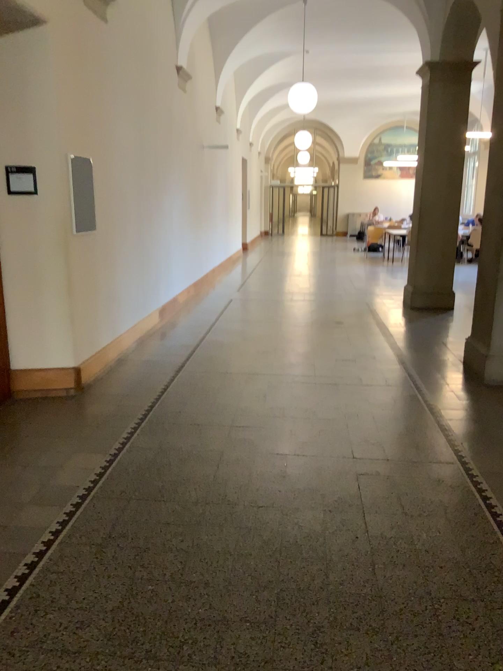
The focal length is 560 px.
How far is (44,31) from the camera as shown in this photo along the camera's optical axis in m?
3.87

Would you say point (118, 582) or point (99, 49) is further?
point (99, 49)

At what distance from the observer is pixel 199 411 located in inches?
163

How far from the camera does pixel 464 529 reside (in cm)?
266

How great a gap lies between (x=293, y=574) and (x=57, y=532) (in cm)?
111

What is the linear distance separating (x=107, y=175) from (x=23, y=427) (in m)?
2.34

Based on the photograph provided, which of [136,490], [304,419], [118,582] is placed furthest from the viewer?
[304,419]

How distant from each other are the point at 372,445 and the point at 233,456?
905mm

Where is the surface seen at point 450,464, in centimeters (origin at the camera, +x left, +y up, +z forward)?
(-120, -81, 334)

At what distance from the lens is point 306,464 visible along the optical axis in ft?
11.0

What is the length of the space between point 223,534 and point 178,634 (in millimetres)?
635

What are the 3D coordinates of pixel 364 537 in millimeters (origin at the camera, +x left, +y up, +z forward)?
(-530, -975, 2602)

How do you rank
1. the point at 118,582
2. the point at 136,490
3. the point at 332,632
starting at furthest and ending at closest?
the point at 136,490
the point at 118,582
the point at 332,632

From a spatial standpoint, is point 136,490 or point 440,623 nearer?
point 440,623

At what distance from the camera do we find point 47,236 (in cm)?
416

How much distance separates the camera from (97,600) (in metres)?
2.18

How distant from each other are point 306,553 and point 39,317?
2841 millimetres

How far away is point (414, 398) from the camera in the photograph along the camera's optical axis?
444 cm

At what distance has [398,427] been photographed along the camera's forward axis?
153 inches

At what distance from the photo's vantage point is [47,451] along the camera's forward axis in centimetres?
348

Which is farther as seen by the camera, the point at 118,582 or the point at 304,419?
the point at 304,419

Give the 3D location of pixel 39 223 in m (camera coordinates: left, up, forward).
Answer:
(1.57, 0.78, 4.15)

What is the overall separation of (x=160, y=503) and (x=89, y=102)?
339 centimetres
